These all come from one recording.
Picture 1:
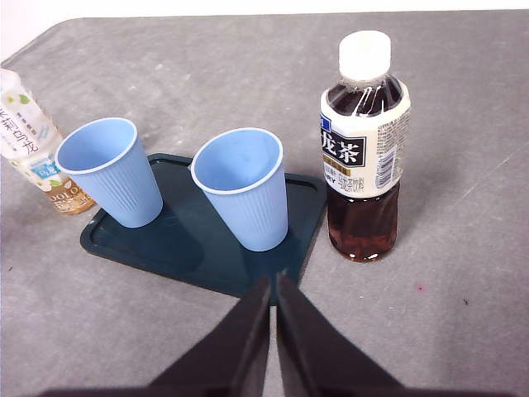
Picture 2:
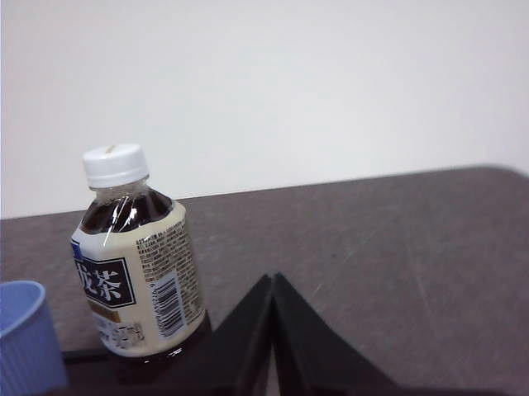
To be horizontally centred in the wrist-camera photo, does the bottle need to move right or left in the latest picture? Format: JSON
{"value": "right"}
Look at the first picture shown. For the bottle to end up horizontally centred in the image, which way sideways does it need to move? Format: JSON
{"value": "left"}
